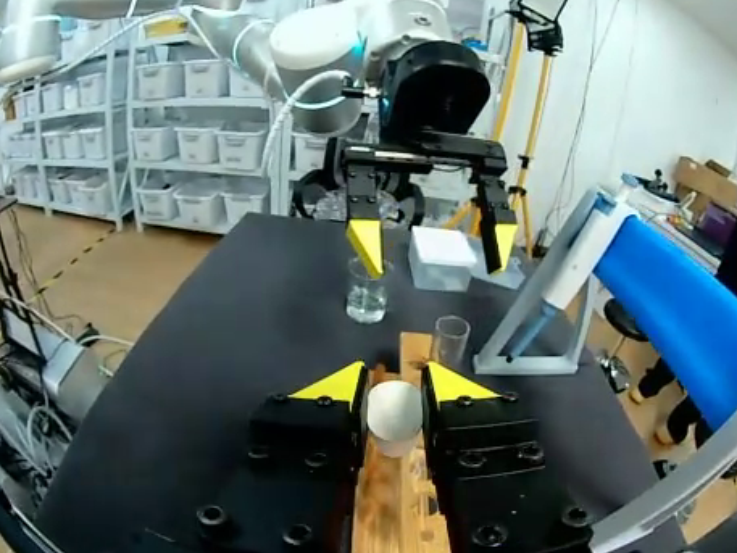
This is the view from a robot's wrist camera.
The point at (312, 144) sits 1755 millimeters from the camera.
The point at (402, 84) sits 202 millimeters from the camera.
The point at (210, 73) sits 1564 millimeters from the camera.
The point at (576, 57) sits 1742 millimeters from the camera.
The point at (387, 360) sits 444 millimeters from the camera.
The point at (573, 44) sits 1695 millimeters from the camera.
